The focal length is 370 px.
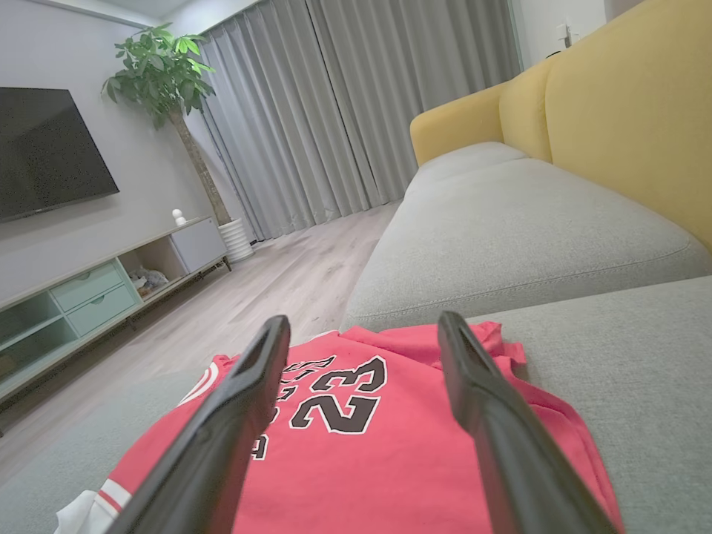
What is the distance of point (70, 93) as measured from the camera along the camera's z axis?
101.61 inches

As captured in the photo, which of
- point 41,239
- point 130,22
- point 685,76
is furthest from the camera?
point 130,22

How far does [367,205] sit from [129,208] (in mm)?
2106

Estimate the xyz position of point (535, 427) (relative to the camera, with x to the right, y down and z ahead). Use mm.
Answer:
(34, 31, 67)

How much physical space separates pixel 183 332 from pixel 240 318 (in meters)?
0.37

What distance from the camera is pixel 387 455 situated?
23.4cm

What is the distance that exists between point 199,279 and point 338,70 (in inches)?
89.38

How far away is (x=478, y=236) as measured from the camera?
669mm

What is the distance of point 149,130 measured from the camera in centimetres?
315.0

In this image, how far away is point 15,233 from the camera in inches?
80.70

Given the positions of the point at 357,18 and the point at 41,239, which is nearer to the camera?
the point at 41,239

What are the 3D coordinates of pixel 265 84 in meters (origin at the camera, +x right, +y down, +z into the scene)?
(-0.858, -1.729, 3.635)

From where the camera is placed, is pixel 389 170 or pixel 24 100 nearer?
pixel 24 100

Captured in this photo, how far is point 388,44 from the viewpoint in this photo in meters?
3.31

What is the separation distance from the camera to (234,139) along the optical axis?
3881 mm

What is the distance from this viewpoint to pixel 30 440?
1382 millimetres

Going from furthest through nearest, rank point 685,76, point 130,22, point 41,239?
point 130,22 → point 41,239 → point 685,76

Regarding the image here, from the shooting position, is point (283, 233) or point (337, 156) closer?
point (337, 156)

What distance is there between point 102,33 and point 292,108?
5.173ft

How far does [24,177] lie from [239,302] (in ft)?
4.61

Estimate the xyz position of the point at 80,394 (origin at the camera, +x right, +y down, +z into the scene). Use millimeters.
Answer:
(-1292, 598, 1656)

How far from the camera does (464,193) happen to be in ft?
3.43

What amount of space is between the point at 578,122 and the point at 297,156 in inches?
123.01
